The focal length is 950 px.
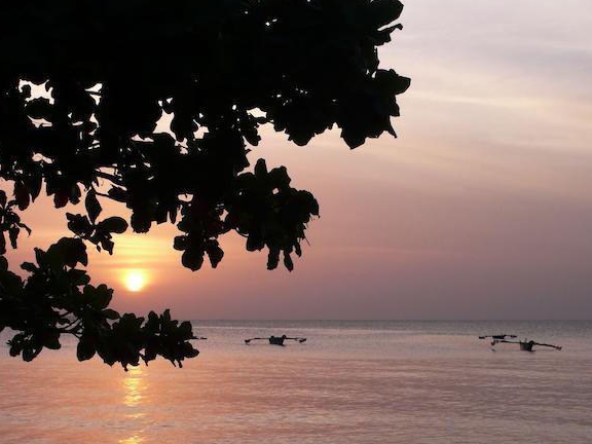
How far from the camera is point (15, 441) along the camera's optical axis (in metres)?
31.7

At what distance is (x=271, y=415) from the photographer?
42.5 metres

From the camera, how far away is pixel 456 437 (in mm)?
36745

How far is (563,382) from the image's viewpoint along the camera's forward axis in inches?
2712

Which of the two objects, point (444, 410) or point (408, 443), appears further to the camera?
point (444, 410)

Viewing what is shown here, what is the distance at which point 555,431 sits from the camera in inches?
1562

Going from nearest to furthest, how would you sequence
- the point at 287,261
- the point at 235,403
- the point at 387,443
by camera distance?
the point at 287,261 → the point at 387,443 → the point at 235,403

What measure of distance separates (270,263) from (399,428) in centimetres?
3472

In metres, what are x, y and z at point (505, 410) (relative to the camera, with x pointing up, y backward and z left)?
(-9.30, -47.48, -10.28)

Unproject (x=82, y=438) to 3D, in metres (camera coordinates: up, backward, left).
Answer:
(-7.62, -33.03, 7.50)

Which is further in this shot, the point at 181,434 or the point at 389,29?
the point at 181,434

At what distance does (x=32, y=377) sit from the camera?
216 ft

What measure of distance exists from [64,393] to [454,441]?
1007 inches

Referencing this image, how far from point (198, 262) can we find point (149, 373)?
226 ft

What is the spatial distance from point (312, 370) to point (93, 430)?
4543 centimetres

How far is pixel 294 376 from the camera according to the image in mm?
71190

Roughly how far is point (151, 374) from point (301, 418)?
3277 centimetres

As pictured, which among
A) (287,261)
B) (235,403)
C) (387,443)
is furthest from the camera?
(235,403)

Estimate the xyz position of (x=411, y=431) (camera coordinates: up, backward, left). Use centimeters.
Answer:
(-830, -3800, -457)

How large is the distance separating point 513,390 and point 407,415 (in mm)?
19329

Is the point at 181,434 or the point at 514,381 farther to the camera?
the point at 514,381

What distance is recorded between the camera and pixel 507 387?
206 ft

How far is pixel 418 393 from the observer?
188 ft
